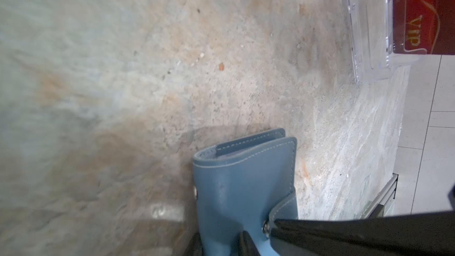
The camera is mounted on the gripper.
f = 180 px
Ignoring sideways offset, the red plastic VIP card located at (427, 26) is ahead of the fingertips along the approach axis by 5 inches.
The TCP must translate sideways to align with the red plastic VIP card located at (427, 26), by 8 inches right.
